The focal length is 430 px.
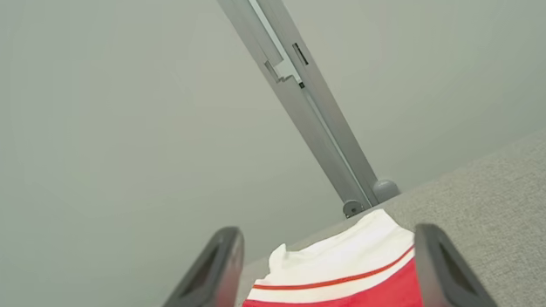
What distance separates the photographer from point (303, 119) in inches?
24.32

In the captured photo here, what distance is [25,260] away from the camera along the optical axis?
0.80 meters

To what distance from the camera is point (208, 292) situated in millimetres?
86

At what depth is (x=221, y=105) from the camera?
0.62 meters

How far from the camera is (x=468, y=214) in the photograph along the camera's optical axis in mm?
307

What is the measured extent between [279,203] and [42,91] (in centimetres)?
37.6

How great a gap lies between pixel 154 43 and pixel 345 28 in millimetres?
248

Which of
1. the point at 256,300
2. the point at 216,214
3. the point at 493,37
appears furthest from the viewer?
the point at 216,214

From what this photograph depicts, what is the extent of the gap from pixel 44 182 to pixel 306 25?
48.5 cm

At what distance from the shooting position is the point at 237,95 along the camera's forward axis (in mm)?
615

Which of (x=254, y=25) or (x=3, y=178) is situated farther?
(x=3, y=178)

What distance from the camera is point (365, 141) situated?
62.0 cm

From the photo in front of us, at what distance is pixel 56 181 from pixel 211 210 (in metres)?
0.25

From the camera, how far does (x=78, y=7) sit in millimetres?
583

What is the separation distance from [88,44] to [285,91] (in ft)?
0.87

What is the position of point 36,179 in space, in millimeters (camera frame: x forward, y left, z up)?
(714, 377, -43)

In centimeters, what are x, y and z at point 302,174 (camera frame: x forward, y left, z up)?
(66.3, -4.5, -3.4)

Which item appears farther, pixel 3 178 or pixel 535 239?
pixel 3 178

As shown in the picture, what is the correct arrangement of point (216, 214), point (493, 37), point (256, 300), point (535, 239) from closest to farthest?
point (535, 239)
point (256, 300)
point (493, 37)
point (216, 214)

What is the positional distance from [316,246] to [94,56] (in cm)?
41.5

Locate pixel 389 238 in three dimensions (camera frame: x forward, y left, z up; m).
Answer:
(0.333, -0.093, -0.068)

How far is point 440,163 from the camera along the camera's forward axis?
613mm

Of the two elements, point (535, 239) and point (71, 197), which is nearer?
point (535, 239)
